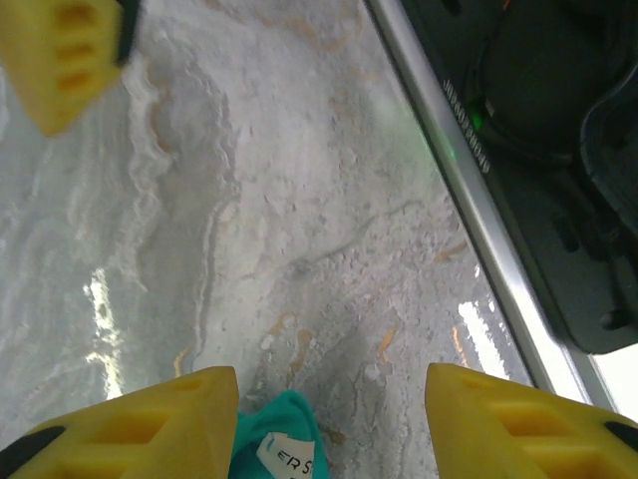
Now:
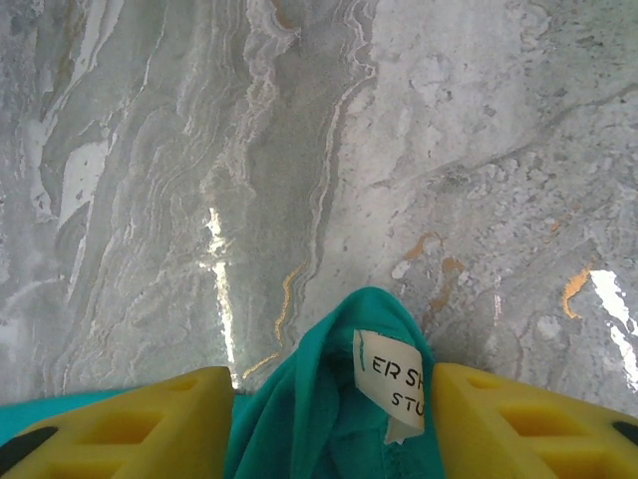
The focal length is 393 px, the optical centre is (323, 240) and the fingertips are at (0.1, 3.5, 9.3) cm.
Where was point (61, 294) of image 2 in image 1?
out of view
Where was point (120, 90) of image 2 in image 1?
[7, 199]
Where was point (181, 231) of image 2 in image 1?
[77, 326]
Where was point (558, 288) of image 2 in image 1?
[376, 343]
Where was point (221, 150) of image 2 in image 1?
[113, 253]
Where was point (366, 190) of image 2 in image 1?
[237, 281]
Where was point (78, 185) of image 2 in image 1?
out of view
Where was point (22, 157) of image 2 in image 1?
out of view
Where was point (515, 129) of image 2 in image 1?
[340, 232]
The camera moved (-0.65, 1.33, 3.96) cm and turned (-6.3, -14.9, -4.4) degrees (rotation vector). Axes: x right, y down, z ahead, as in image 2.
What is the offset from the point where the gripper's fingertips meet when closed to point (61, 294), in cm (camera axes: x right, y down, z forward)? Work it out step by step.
Match in image 1: out of view, so can't triangulate
Depth by eye ≈ 14.9 cm
Right of the camera ≈ -10.1 cm
Down from the camera ≈ 2.1 cm
Offset = (right, down, depth) − fingertips = (-10.1, 2.1, 14.9) − (0.1, 3.5, 9.3) = (-10.2, -1.4, 5.6) cm
Would the fingertips close on that exact spot? no
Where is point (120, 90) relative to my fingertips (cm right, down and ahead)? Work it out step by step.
Match in image 1: (7, 199)
Lens distortion: small
Corrected for the turn = (7, 199) rotated by (6.3, 14.9, 4.4) degrees = (150, 146)
Shift in y = 146 − 90 = 56 px
Pixels from centre = 146 − 240 = -94 px
Depth = (focal length × move down − pixels from centre × move ahead) ÷ shift = (393 × 1.33 − (-94) × 3.96) ÷ 56 = (522.69 − (-372.24)) ÷ 56 = 894.93 ÷ 56 = 16.0 cm
Right of the camera ≈ -8.4 cm
Down from the camera ≈ -6.2 cm
Offset = (right, down, depth) − fingertips = (-8.4, -6.2, 16.0) − (0.1, 3.5, 9.3) = (-8.5, -9.7, 6.7) cm
Would the fingertips close on that exact spot? no
